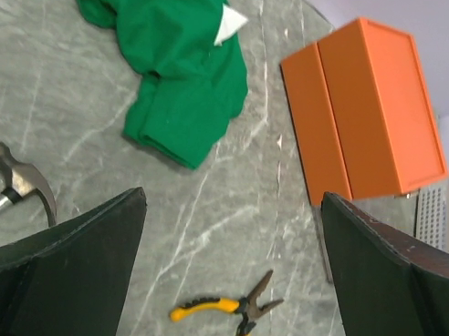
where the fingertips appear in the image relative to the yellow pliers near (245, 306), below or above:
Above.
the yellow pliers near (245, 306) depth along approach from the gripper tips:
0.047 metres.
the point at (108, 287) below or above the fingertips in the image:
Below.
